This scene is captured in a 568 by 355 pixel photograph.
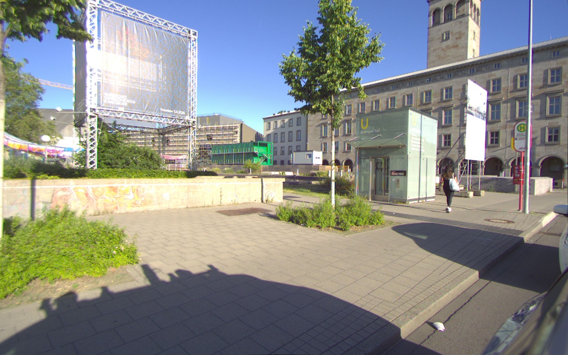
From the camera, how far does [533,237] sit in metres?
7.19

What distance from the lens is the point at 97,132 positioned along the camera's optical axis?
1510 cm

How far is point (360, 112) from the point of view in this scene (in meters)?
15.0

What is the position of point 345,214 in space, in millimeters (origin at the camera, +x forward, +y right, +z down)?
(7622, 1700, 1010)

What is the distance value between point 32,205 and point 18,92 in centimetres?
6799

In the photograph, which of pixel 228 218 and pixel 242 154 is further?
pixel 242 154

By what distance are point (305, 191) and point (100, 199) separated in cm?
1170

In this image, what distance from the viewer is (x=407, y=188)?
13.3 meters

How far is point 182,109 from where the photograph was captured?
1605 centimetres

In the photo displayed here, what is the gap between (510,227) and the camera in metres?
7.75

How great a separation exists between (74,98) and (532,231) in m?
21.4

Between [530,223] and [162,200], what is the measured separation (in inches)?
427

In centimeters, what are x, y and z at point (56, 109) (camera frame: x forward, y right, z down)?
(1324, -1010, -282)

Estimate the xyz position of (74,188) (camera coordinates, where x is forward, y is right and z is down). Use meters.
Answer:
(7.45, -5.22, 0.36)

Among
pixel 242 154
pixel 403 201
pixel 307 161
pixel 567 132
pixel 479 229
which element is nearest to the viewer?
pixel 479 229

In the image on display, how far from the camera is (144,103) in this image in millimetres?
14715

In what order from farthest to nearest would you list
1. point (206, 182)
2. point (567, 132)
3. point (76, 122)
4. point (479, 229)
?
1. point (567, 132)
2. point (76, 122)
3. point (206, 182)
4. point (479, 229)

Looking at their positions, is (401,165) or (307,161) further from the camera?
(307,161)

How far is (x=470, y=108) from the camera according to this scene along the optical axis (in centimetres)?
1759

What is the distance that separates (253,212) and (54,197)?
5.01 metres

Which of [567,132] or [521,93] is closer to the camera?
[567,132]

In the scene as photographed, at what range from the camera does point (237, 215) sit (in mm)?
8274

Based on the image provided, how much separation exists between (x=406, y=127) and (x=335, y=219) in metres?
7.65
